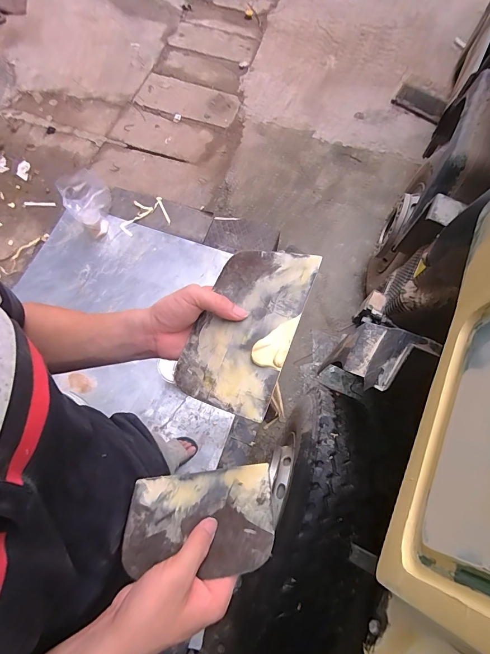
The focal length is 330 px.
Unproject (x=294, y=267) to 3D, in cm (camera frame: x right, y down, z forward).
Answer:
(5.5, -6.6, 36.8)

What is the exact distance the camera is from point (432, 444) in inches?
20.09

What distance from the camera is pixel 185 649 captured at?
105.9 cm

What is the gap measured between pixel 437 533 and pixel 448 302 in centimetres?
93.4

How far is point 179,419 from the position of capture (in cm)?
138.0

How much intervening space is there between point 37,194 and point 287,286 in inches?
107.13

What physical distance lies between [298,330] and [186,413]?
110.2 cm

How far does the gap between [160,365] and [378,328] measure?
805 mm

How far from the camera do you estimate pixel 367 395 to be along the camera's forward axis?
2049mm

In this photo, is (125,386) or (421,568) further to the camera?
(125,386)

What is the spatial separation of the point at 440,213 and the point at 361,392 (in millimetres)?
1204

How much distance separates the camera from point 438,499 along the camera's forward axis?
0.445 m

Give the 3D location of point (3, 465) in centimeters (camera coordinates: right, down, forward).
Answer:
(-16.4, 9.4, 22.5)

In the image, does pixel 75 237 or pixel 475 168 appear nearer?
pixel 475 168

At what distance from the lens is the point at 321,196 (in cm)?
264.7

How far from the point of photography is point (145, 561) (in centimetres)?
32.3

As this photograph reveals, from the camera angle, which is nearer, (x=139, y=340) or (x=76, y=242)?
(x=139, y=340)

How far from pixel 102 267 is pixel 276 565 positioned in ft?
4.540

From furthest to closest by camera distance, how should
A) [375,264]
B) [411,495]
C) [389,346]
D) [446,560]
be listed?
[375,264]
[389,346]
[411,495]
[446,560]

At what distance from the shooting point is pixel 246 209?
2.575 m

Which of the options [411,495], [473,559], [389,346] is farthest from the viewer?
[389,346]

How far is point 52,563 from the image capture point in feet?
0.874

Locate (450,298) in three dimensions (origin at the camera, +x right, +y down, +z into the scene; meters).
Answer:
(0.707, -0.099, 1.143)
